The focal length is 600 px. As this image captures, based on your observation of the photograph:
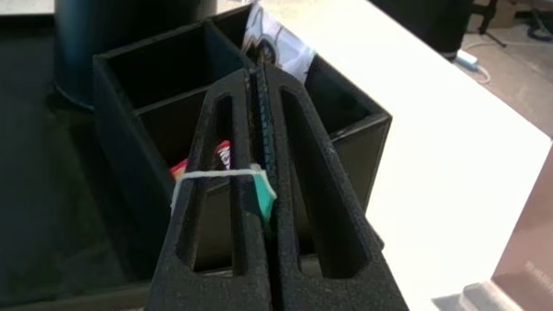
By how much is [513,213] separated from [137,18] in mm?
286

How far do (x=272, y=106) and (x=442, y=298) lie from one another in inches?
10.50

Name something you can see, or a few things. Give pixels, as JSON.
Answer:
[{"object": "teal tag", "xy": [264, 192]}]

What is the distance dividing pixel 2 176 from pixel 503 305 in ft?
0.997

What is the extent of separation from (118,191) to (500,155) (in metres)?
0.288

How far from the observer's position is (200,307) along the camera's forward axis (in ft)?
0.253

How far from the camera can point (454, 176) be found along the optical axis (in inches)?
17.50

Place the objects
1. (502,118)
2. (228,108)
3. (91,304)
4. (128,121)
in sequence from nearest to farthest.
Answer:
(228,108) → (91,304) → (128,121) → (502,118)

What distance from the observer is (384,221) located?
0.392m

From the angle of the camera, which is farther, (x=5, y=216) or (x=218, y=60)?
(x=218, y=60)

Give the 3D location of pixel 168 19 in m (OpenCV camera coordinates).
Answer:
(-0.077, -0.097, 0.419)

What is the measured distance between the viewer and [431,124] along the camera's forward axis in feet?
1.648

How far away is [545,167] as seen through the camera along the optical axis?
30.9cm

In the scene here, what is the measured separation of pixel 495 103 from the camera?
55.2 centimetres

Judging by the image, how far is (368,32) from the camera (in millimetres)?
650

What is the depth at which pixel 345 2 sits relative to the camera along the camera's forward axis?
723 mm

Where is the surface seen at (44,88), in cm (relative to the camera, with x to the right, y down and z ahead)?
(-18.7, -5.4, 46.5)

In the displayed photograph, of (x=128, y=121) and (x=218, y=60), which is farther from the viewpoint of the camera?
(x=218, y=60)
